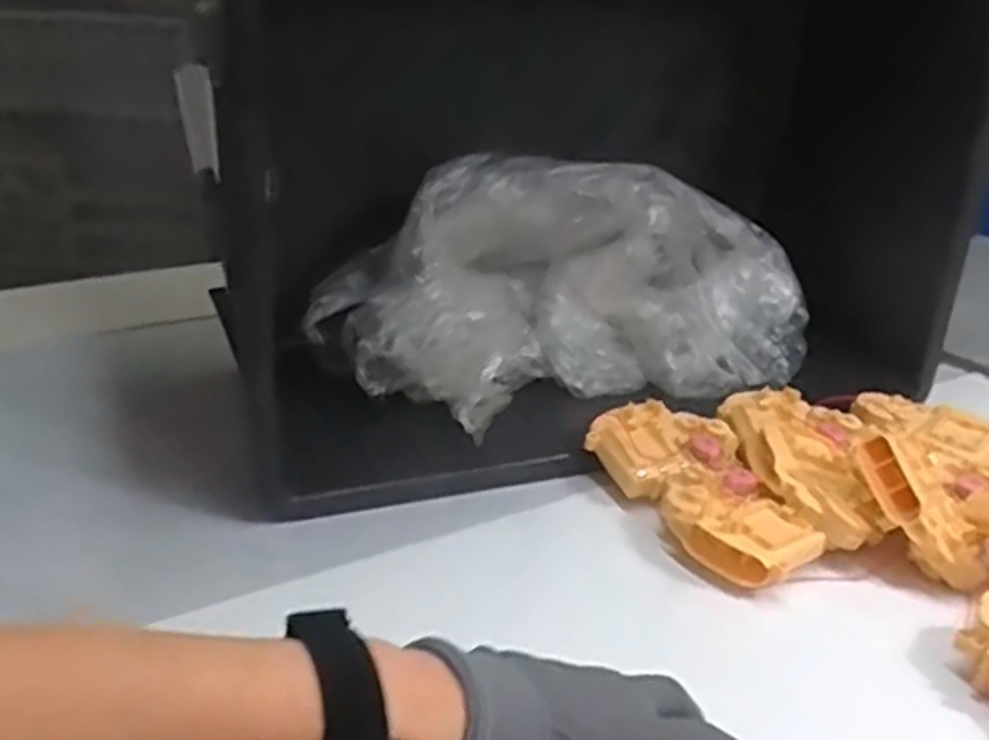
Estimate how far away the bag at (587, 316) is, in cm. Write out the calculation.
Opposite edges: (302, 329), (778, 243)
Actual span ≈ 35.4 cm
Apparent span = sqrt((778 - 302)^2 + (329 - 243)^2) = 484 px
Focal length ≈ 980 px
Distance = focal length * actual span / apparent span = 980 * 35.4 / 484 = 71.7 cm
